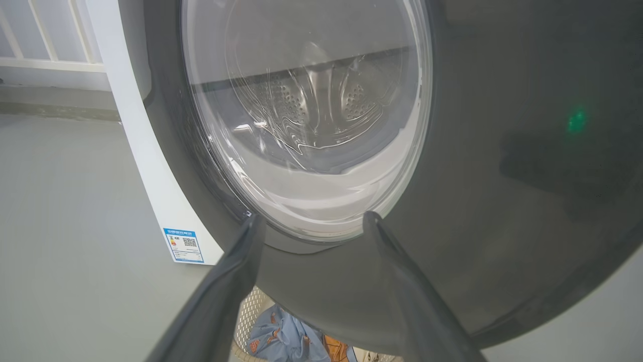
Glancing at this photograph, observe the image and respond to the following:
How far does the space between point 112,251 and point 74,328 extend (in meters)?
0.186

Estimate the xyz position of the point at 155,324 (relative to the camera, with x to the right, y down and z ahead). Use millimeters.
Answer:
(-320, 291, 473)

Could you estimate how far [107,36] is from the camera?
0.310 metres

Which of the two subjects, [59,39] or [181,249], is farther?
[59,39]

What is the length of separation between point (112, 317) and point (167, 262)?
0.143 metres

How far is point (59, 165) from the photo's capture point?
0.830 meters

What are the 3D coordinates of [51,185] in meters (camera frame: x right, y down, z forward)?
(-0.849, 0.028, 0.748)

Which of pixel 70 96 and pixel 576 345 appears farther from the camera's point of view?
pixel 70 96

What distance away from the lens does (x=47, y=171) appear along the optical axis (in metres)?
0.792

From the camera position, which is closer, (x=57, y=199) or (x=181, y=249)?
(x=181, y=249)

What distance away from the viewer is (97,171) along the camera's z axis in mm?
837

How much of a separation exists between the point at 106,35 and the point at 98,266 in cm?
52.0

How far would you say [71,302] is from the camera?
482 mm

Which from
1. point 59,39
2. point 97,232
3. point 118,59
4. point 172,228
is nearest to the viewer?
point 118,59

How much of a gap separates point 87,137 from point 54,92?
396mm

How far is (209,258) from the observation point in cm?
55.1

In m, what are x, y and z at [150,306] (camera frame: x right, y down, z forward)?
(-0.348, 0.270, 0.500)

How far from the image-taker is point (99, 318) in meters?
0.466

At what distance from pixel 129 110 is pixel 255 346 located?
436mm

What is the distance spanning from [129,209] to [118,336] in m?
0.382

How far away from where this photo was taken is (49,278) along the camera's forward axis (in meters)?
0.513

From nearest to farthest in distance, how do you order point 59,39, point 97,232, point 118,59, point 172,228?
point 118,59
point 172,228
point 97,232
point 59,39

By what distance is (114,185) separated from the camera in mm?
794
